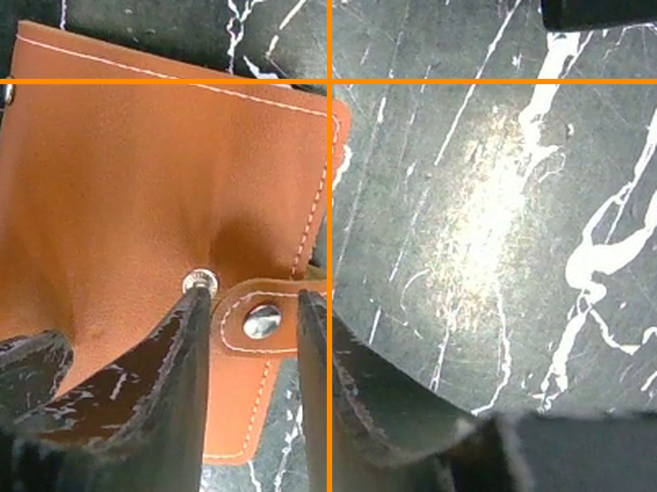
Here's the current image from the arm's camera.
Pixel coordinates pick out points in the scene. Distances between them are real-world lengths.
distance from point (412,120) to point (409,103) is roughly 0.4 cm
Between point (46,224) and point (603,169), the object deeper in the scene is point (603,169).
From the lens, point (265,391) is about 17.7 cm away.
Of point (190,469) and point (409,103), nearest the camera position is point (190,469).
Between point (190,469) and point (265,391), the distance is 7.3 cm.
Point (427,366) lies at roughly 19.7 cm from the camera.
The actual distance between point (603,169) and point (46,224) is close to 15.0 cm.
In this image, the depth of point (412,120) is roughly 17.0 cm.
